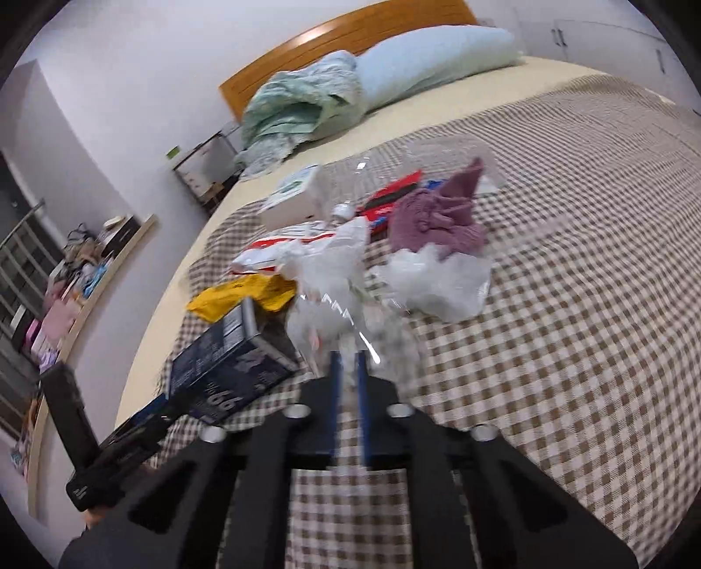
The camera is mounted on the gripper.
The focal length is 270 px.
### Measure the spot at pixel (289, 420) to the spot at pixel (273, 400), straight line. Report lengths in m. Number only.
0.173

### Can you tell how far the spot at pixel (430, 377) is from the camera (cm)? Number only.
17.8

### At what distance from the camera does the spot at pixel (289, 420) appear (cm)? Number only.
7.4

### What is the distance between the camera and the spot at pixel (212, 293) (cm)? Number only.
37.2

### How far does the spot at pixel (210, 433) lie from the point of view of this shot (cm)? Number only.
6.5

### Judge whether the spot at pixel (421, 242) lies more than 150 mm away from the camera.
Yes

